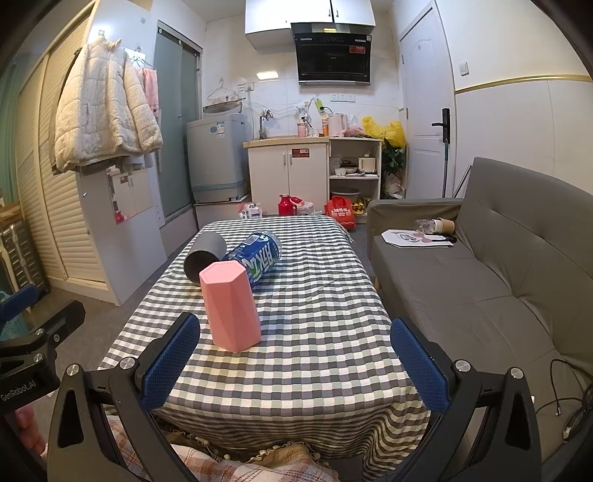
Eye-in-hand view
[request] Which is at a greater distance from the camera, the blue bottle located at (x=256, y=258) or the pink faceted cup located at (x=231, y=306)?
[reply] the blue bottle
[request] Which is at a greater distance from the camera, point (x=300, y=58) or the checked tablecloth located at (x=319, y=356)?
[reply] point (x=300, y=58)
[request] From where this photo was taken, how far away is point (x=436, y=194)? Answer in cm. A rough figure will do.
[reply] 147 centimetres
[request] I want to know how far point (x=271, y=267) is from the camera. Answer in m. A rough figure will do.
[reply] 0.43 metres
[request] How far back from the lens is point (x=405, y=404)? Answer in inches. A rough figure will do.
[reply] 7 inches
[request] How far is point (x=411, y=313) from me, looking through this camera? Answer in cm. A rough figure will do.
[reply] 60 centimetres
